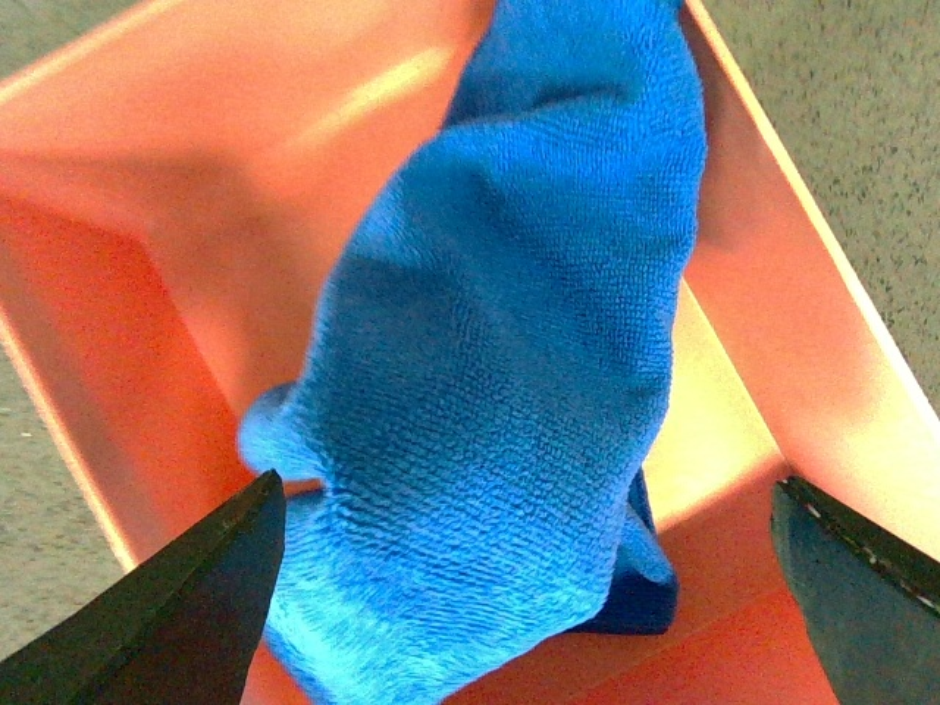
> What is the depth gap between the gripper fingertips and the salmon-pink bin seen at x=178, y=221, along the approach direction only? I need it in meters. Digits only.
0.220
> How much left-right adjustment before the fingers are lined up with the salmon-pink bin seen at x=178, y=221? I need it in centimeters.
16.0 left
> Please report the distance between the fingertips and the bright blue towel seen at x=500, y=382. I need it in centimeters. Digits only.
6.2
